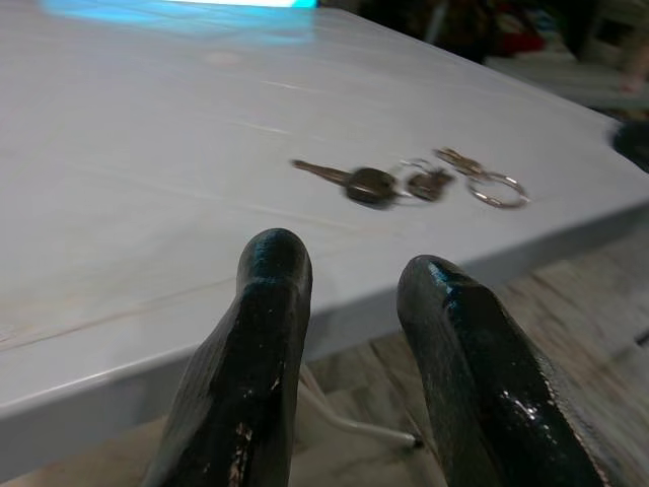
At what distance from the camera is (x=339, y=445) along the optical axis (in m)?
0.856

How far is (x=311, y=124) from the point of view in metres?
0.358

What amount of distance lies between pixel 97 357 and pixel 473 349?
15.7cm

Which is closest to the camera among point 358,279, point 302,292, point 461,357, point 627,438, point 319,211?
point 461,357

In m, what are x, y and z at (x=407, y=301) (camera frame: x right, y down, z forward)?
(0.019, 0.015, 0.102)

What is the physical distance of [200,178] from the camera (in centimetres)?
27.1

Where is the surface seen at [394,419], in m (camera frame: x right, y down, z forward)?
(0.147, 0.391, 0.912)

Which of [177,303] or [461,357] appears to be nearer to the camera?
[461,357]

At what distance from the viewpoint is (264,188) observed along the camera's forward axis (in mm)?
270

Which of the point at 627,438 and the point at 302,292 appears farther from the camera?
the point at 627,438

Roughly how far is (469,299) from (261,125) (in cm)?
30.3

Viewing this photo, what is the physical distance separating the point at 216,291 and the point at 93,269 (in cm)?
6.2

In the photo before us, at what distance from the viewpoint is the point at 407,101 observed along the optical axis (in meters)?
0.434

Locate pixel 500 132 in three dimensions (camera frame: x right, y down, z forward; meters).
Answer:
(0.164, -0.105, 0.391)

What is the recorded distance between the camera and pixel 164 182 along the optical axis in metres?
0.264

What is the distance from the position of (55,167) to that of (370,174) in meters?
0.204

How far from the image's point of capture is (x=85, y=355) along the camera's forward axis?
0.545 feet

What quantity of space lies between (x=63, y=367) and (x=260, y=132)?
0.227m

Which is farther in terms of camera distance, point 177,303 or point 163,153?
point 163,153

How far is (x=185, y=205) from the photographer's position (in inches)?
9.72

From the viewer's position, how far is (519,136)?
1.277ft

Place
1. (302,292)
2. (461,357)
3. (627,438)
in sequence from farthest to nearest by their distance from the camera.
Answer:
(627,438), (302,292), (461,357)

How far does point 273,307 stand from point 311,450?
879 mm
